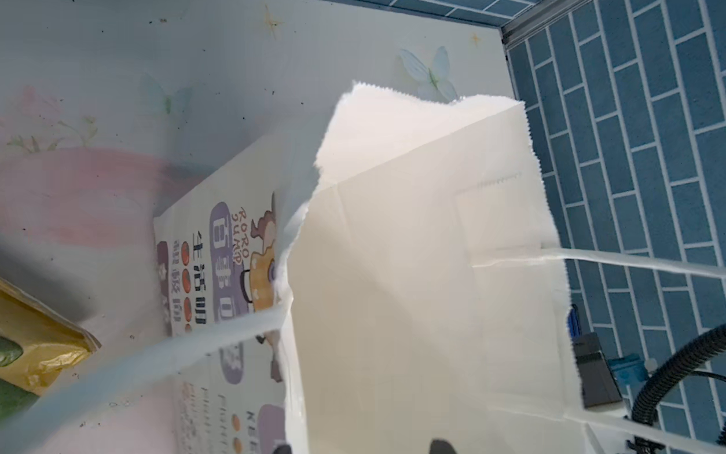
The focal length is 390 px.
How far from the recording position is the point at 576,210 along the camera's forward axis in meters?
0.725

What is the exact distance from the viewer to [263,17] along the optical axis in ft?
1.394

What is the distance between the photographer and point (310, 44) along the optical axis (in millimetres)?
458

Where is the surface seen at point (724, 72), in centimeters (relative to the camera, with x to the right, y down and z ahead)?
(49.7, -19.8, 54.1)

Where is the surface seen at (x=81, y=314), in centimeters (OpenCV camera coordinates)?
(-21.5, 6.2, 29.5)

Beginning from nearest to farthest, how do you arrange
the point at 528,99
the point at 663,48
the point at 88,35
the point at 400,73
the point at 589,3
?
the point at 88,35
the point at 400,73
the point at 663,48
the point at 589,3
the point at 528,99

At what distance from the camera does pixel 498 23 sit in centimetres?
73.3

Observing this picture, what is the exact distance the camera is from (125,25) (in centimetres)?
34.2

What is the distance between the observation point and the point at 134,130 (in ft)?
1.092

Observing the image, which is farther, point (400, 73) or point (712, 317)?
point (712, 317)

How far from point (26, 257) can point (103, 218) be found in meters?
0.054

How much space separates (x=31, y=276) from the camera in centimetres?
28.1

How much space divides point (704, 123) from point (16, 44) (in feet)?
2.630

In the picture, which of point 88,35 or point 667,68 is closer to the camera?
point 88,35

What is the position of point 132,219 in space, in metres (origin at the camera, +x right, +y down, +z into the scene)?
(-0.191, -0.005, 0.324)

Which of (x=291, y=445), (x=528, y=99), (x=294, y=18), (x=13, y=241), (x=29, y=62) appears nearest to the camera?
(x=291, y=445)

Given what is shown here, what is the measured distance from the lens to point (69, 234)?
0.976 ft

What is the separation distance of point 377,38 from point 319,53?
0.104 metres

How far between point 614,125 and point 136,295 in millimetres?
725

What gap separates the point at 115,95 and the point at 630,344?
0.833m

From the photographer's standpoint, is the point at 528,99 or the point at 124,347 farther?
the point at 528,99

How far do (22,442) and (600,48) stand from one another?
2.749 feet

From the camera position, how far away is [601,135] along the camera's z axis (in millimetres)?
674
